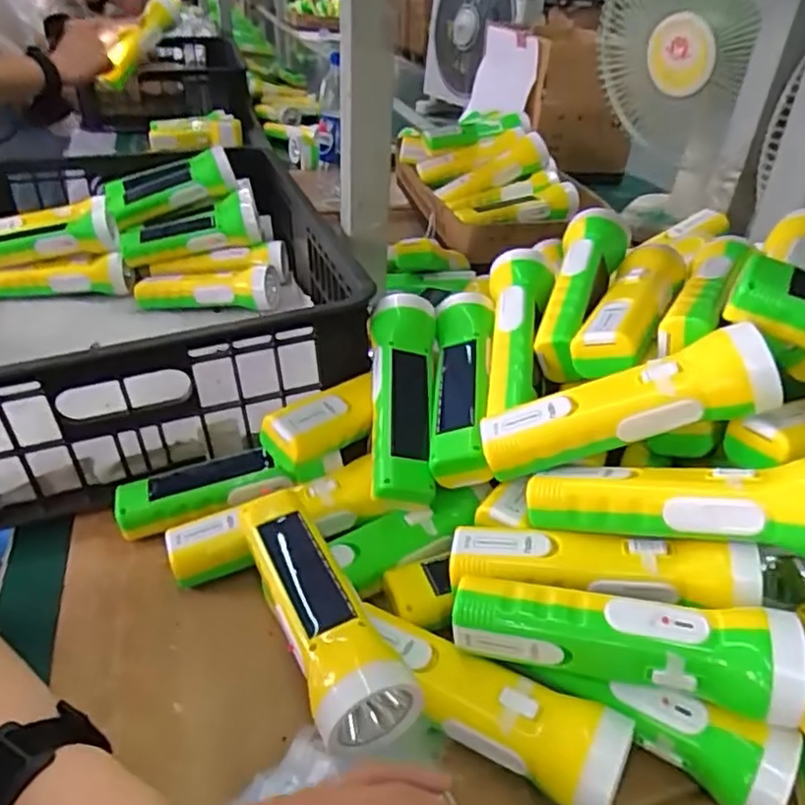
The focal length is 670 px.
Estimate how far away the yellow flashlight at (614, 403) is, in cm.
40.0
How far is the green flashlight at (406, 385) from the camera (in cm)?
48.9
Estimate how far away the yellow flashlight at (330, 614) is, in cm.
38.4
